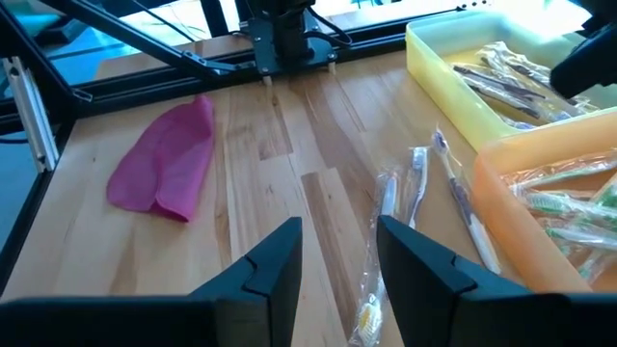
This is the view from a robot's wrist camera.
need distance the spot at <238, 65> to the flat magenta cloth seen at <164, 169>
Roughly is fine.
21 centimeters.
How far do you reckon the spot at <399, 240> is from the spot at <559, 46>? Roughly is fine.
51 centimeters.
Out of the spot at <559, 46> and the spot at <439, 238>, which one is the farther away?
The spot at <559, 46>.
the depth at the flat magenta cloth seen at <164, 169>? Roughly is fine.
39 centimeters.
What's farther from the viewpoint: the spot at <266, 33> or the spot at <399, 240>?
The spot at <266, 33>.
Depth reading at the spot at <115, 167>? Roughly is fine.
41 centimeters.
